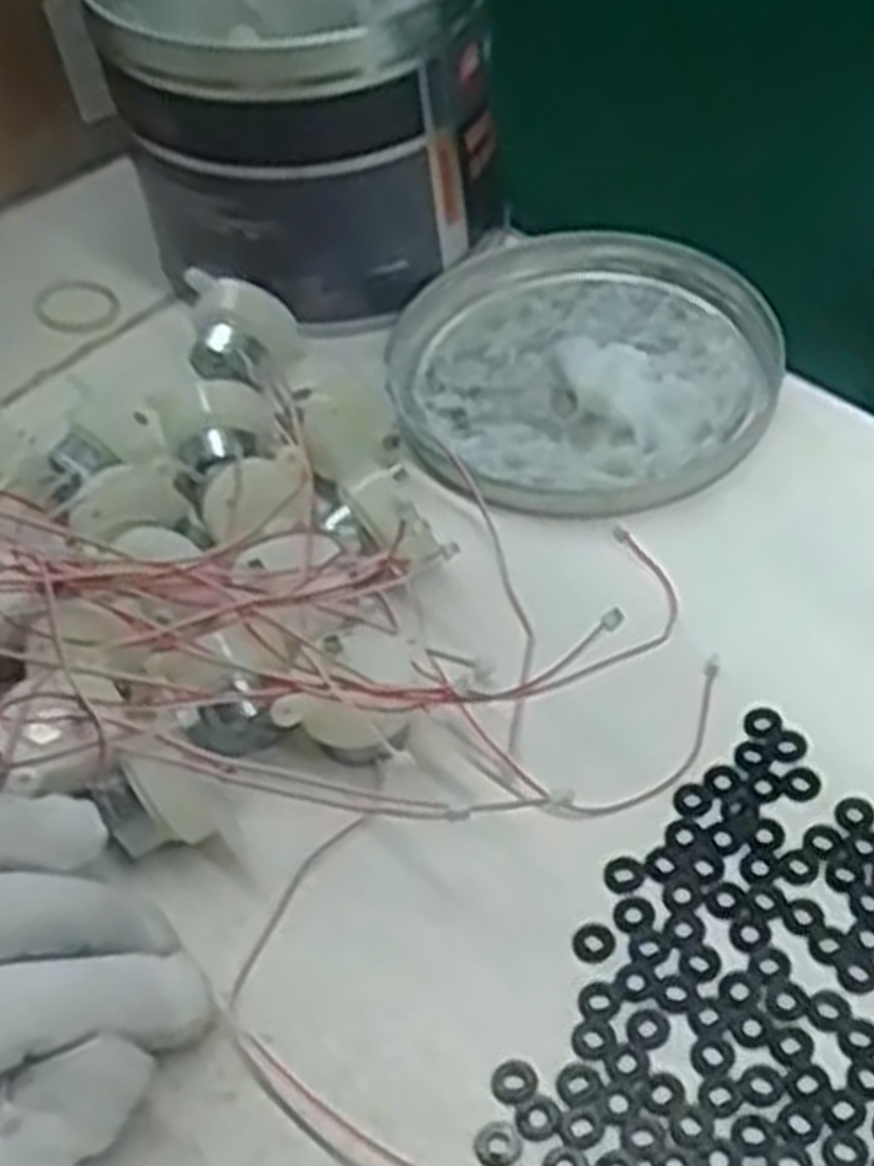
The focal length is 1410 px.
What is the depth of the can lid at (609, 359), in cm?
47.8
